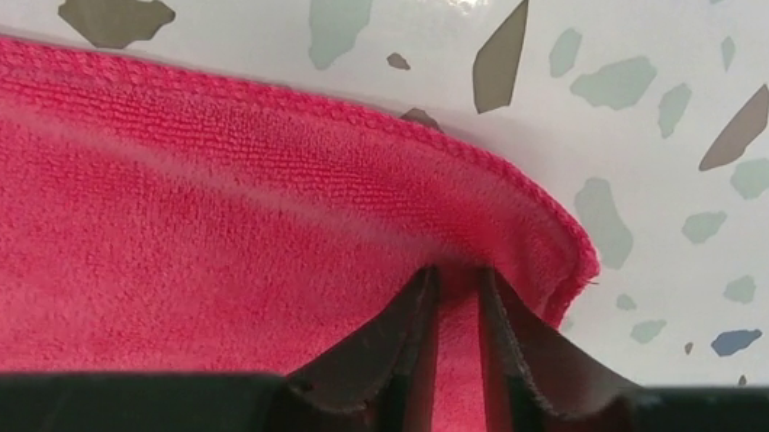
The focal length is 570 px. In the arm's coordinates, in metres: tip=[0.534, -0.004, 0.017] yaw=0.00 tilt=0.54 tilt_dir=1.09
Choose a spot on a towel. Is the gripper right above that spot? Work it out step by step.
Towel: pixel (184, 221)
Going straight down, the gripper lands at: (454, 280)
Error right in the image ≈ -0.062 m
Error up in the image ≈ 0.022 m
Image right, in the arm's axes = (cos(yaw), sin(yaw)) = (cos(0.00), sin(0.00)) = (1.000, 0.000)
Image up, in the arm's axes = (-sin(yaw), cos(yaw)) = (0.000, 1.000)
Move = error right · image right + error up · image up = -0.062 · (1.000, 0.000) + 0.022 · (0.000, 1.000) = (-0.062, 0.022) m
New position = tip + move = (0.534, -0.004) + (-0.062, 0.022) = (0.472, 0.018) m
Length of the move = √((-0.062)² + 0.022²) = 0.066 m
Lined up (within 0.02 m)? 0.066 ≥ 0.02, so no
